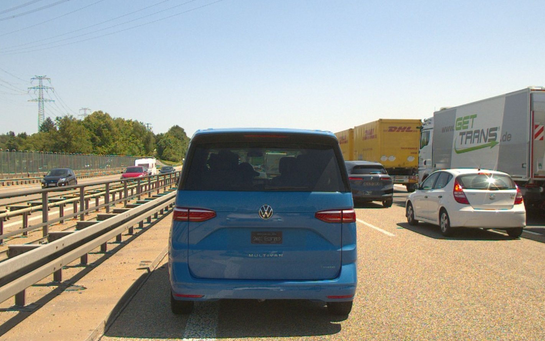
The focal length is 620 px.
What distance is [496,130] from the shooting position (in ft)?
64.7

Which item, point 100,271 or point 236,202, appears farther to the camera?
point 100,271

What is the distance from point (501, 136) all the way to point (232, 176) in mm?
15582

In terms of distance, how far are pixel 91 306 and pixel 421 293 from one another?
393 cm

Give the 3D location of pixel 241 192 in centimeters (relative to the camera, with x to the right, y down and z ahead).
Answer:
(-29, 19, 559)

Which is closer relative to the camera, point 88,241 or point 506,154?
point 88,241

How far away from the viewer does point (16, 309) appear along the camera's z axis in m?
6.03

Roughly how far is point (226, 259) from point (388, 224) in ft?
38.5

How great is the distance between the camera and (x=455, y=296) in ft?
24.6

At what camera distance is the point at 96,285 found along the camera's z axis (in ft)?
24.5

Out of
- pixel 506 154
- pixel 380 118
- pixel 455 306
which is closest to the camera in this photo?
pixel 455 306

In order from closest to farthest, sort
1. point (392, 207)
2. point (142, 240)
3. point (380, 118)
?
point (142, 240) → point (392, 207) → point (380, 118)

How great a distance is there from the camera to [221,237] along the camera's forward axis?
5647 millimetres

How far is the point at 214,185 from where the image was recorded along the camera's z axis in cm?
578

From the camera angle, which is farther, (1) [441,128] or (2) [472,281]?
(1) [441,128]

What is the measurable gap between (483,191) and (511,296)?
6.33 metres

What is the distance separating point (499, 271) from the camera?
9.39 meters

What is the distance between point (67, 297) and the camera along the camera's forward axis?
665cm

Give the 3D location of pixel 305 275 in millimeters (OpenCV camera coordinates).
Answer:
(301, 911, 5655)

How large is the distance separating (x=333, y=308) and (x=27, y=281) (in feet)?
8.81

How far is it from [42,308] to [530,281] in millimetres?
6246

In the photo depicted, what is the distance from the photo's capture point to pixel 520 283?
8.45 metres

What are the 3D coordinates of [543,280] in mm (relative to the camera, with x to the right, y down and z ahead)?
(3704, 1438, 8640)
